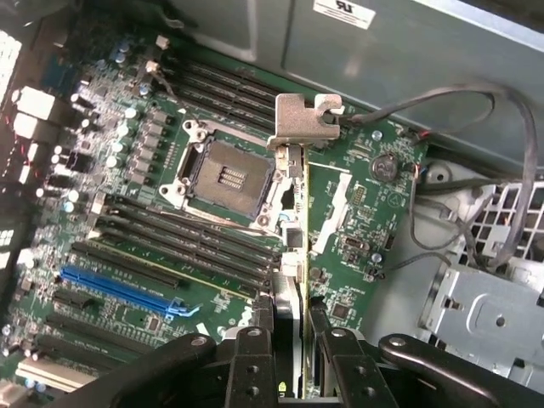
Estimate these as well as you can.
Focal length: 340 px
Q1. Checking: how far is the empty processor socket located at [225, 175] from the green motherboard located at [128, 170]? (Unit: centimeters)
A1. about 7.9 cm

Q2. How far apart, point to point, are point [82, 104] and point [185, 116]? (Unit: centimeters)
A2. about 8.2 cm

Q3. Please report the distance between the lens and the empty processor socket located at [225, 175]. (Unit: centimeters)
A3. about 26.9 cm

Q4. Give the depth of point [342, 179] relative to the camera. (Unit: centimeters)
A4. about 22.4 cm

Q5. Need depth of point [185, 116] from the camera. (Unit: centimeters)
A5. about 26.9 cm

